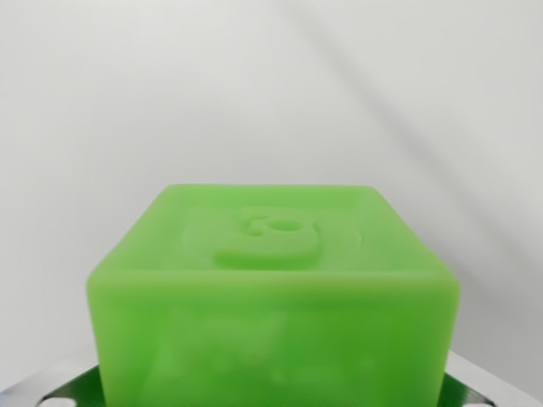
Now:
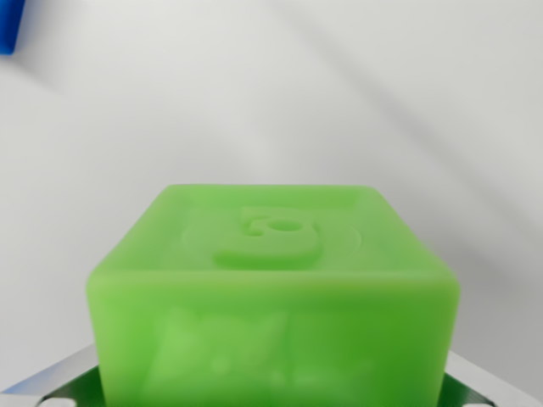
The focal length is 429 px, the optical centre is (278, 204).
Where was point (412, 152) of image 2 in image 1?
[355, 115]
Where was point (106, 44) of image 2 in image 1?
out of view
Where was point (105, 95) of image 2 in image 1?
[25, 18]
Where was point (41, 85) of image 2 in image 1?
out of view
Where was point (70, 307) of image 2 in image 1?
out of view
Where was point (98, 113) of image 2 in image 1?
[16, 38]
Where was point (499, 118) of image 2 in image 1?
[448, 87]
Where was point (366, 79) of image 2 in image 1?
[311, 29]
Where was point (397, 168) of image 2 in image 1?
[338, 131]
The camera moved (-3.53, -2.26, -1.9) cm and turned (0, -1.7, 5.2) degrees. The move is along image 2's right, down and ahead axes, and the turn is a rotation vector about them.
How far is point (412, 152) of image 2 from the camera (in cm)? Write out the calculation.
Match in image 1: (355, 115)
Lens distortion: small
Without the rotation = (355, 115) rotated by (0, 1.7, -5.2) degrees = (360, 107)
Shift in x = 360 − 412 = -52 px
Pixels from centre = 360 − 278 = 82 px
Depth = (focal length × move right − pixels from centre × move ahead) / shift = (429 × (-3.53) − 82 × (-1.9)) / (-52) = (-1514.37 − (-155.8)) / (-52) = -1358.57 / (-52) = 26.1 cm
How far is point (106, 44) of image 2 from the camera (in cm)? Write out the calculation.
Match in image 1: out of view, so can't triangulate
Estimated depth ≈ 24.5 cm
